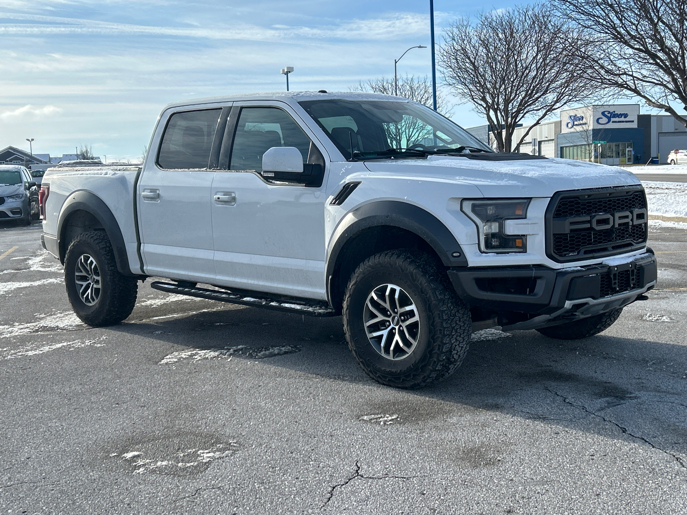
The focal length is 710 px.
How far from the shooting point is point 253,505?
10.0 feet

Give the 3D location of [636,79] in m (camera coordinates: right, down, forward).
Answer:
(8.37, -5.08, 20.17)

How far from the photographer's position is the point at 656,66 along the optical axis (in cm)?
1941

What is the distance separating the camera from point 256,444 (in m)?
3.74

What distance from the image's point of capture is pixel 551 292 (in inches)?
160

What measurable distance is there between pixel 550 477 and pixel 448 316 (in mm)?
1267

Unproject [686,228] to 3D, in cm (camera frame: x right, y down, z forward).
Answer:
(721, -62, 1483)

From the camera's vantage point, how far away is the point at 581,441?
3.66 metres

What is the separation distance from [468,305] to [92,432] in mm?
2353

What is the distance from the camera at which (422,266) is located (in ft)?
14.3

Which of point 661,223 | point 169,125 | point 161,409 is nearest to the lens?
point 161,409

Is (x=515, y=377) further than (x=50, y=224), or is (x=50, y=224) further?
(x=50, y=224)

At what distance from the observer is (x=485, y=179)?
4.21 metres

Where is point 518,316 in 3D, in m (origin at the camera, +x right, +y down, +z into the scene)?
(1.11, 0.38, 4.50)

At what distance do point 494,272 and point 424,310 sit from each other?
48 cm

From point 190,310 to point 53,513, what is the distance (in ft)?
15.3

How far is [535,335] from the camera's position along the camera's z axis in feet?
20.0

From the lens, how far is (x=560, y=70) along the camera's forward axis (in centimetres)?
2256

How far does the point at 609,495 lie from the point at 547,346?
2729 mm

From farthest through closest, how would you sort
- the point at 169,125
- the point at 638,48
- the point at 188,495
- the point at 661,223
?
the point at 638,48 → the point at 661,223 → the point at 169,125 → the point at 188,495

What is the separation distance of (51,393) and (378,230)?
2471mm

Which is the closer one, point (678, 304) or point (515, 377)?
point (515, 377)

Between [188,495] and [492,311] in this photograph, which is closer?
[188,495]
